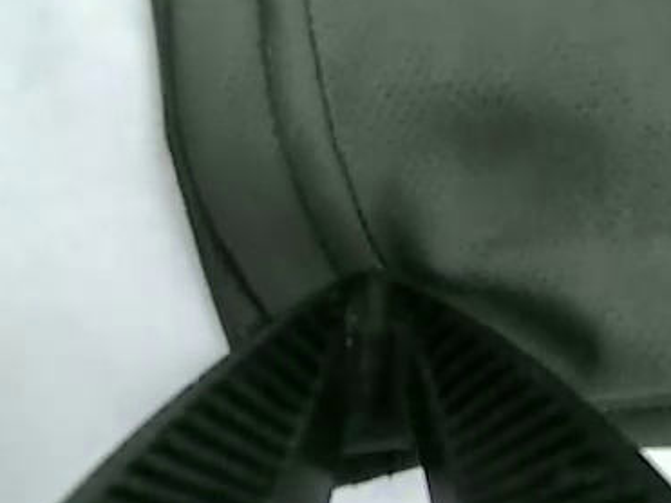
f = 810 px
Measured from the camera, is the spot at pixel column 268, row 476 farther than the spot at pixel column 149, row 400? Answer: No.
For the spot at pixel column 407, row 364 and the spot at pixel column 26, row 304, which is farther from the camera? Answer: The spot at pixel column 26, row 304.
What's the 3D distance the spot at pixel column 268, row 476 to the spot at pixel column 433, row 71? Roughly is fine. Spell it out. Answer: Six centimetres.
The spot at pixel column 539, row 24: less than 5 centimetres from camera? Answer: No.
